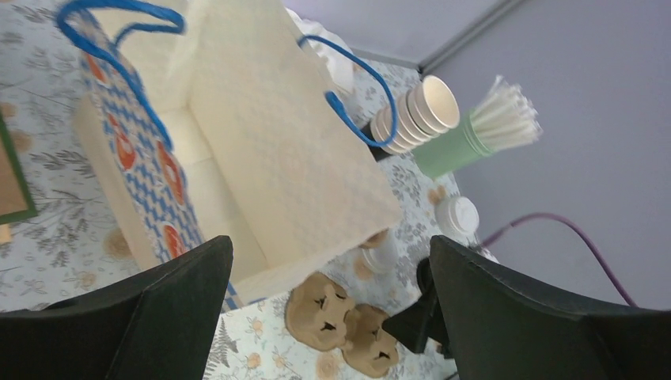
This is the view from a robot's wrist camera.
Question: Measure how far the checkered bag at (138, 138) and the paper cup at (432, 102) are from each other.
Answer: approx. 41.4 centimeters

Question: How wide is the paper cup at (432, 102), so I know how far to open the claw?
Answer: approx. 8.6 centimeters

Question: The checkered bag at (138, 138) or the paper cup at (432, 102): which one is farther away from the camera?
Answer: the paper cup

